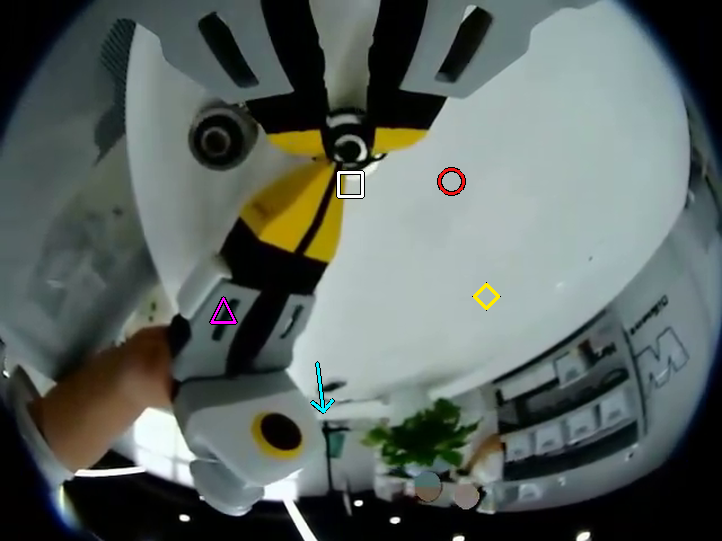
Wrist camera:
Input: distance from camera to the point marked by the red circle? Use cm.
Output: roughly 15.8 centimetres
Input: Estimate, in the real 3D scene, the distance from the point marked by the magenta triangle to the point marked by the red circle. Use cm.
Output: roughly 16.6 centimetres
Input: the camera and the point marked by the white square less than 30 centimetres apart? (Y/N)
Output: Y
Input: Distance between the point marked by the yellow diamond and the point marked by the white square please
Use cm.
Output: roughly 24.4 centimetres
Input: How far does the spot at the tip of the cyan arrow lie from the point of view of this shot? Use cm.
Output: roughly 104.1 centimetres
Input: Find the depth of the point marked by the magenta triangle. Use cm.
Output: roughly 9.6 centimetres
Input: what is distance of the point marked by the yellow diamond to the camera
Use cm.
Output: roughly 28.7 centimetres
